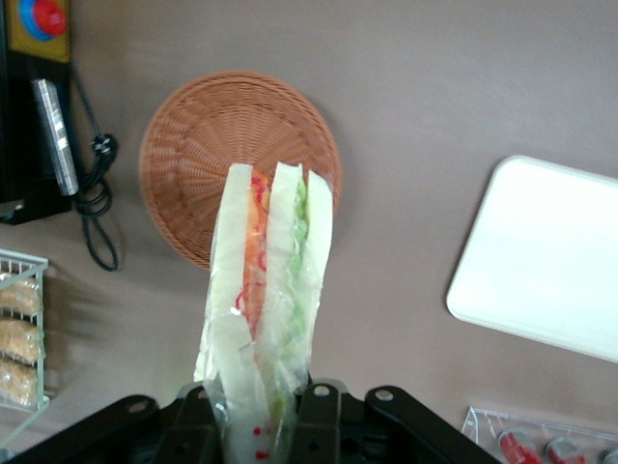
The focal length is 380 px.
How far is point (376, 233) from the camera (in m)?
0.59
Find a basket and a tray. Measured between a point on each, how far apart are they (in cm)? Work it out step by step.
Basket: pixel (203, 145), depth ≈ 57.0 cm
Tray: pixel (541, 256), depth ≈ 57.3 cm
Offset in the image plane ≈ 54.6 cm
Depth offset = 57.3 - 57.0 = 0.3 cm
Total distance = √(offset in the image plane² + depth offset²) = √(54.6² + 0.3²) = 54.6 cm
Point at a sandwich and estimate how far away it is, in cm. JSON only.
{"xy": [266, 291], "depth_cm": 12.8}
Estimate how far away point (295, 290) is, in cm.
13.0
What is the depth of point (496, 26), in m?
0.50
